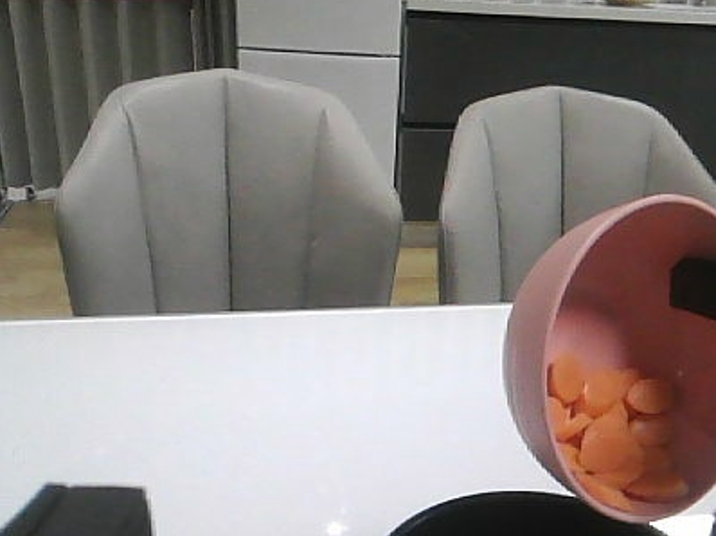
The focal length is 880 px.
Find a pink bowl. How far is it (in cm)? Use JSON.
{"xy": [592, 301], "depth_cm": 40.3}
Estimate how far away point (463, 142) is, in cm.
135.1
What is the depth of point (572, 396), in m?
0.391
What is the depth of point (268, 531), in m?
0.586
